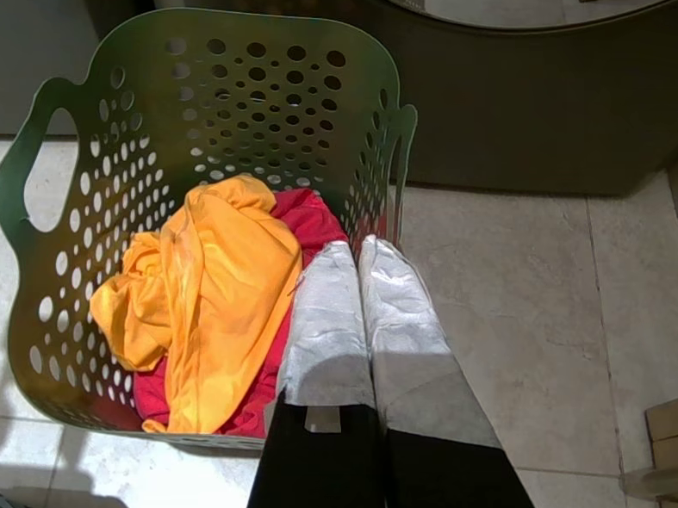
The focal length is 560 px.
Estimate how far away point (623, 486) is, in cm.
66.4
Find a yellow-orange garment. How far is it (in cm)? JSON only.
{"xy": [195, 300], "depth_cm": 54.6}
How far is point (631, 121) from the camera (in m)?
0.654
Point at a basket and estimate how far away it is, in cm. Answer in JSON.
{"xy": [222, 94], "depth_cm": 61.1}
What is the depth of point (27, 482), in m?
0.624
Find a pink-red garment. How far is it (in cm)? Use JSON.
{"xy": [302, 210], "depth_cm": 66.5}
